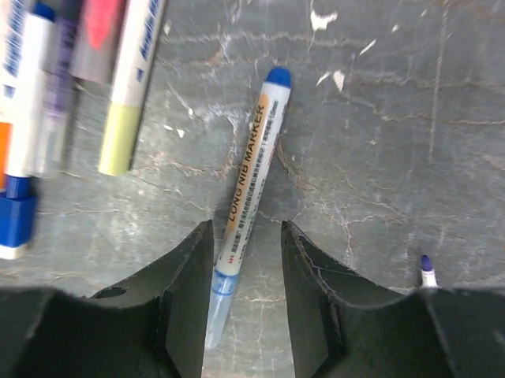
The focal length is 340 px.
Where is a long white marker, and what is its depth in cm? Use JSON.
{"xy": [272, 102], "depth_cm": 14.1}
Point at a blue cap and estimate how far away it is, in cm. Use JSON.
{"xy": [278, 76], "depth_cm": 14.1}
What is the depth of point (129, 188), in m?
0.157
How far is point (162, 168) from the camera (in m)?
0.155
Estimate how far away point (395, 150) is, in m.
0.153
